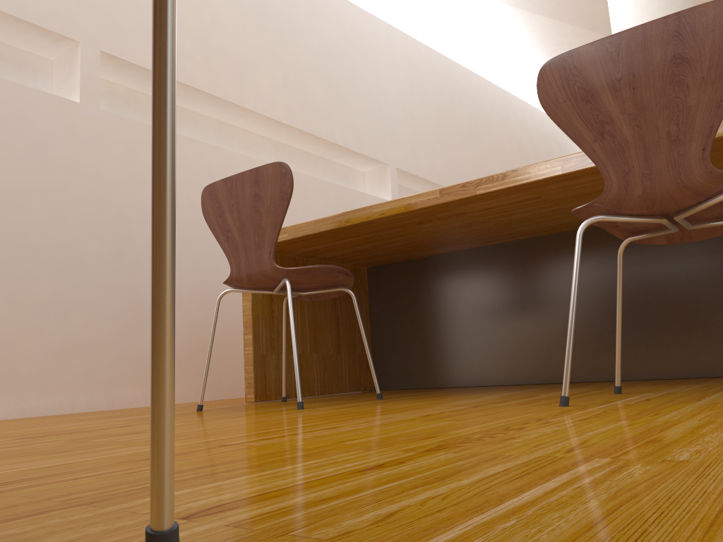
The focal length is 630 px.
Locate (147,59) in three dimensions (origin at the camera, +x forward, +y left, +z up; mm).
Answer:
(2779, 951, 939)

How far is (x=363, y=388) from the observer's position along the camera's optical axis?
8.99 ft

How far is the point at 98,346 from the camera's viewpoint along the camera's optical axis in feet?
7.89

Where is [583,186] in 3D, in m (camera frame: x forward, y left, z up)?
(1.74, -0.62, 0.24)

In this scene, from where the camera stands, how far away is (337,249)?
7.94 ft

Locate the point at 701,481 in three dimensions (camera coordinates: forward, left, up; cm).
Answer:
(43, -23, -14)

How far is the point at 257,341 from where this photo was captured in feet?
7.47

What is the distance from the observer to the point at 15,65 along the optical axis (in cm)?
252

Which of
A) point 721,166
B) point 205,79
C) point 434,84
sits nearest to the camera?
point 721,166

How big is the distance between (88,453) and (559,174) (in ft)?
4.19

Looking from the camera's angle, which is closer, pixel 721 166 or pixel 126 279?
pixel 721 166

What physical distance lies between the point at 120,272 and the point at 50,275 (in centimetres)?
29

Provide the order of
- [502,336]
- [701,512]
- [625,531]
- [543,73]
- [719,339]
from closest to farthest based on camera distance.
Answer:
[625,531] → [701,512] → [543,73] → [719,339] → [502,336]

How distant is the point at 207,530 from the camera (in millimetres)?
375

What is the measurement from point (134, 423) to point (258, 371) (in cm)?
80

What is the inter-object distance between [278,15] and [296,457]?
334 cm

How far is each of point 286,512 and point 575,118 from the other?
3.45 feet

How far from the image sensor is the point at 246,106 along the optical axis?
3.24 metres

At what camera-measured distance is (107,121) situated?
258 cm

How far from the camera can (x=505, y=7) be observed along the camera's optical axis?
17.3ft

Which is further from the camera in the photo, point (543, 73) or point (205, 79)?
point (205, 79)

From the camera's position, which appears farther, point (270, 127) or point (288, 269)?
point (270, 127)

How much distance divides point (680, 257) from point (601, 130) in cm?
110
